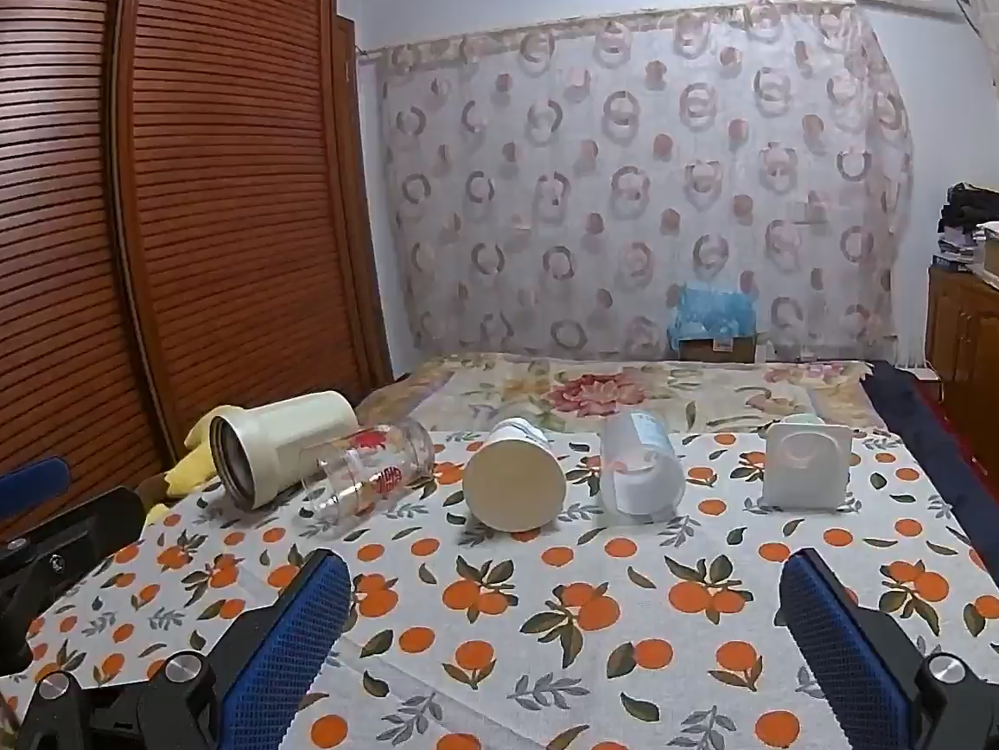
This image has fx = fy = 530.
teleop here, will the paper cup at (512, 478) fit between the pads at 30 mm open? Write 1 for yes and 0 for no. 0
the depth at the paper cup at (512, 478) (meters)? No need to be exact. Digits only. 0.36
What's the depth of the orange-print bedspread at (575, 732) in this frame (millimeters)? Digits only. 212
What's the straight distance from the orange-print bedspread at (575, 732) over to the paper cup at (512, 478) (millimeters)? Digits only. 186
